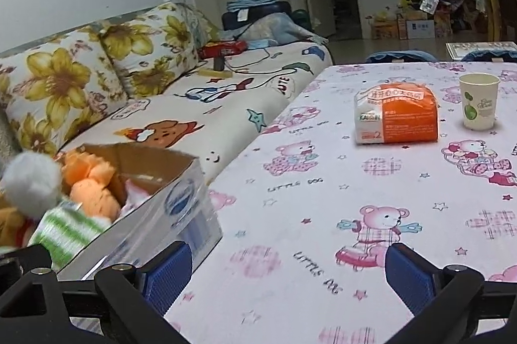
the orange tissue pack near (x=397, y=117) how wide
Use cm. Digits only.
11.7
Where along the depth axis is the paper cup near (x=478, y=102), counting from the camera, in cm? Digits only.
47.9
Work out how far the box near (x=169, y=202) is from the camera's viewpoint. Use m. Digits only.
0.297
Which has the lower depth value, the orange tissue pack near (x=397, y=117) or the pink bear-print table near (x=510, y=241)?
pink bear-print table
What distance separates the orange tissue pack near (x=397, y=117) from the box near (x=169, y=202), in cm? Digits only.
32.0
